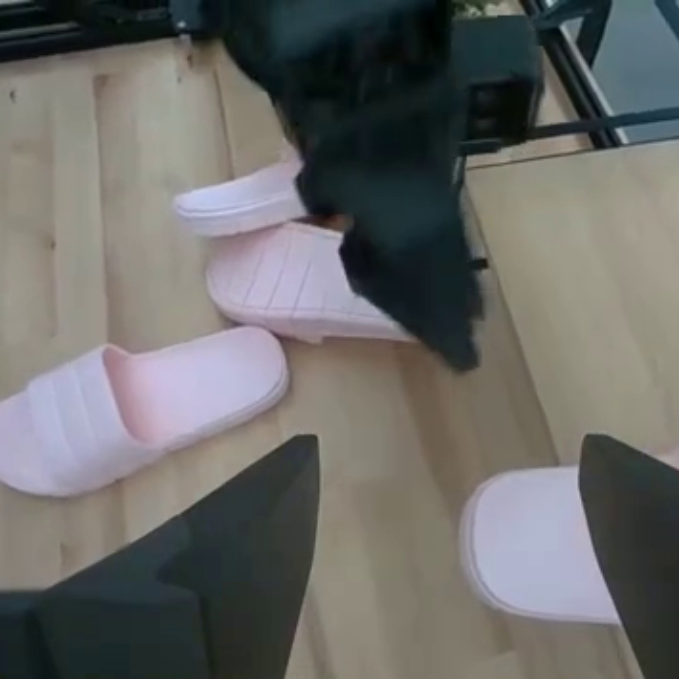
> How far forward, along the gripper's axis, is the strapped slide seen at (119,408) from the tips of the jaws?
The strapped slide seen at (119,408): 33.9 cm.
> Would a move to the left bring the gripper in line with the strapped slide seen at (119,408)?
yes
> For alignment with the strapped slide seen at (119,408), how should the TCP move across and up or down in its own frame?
Move 22.9 cm left and 15.6 cm down.
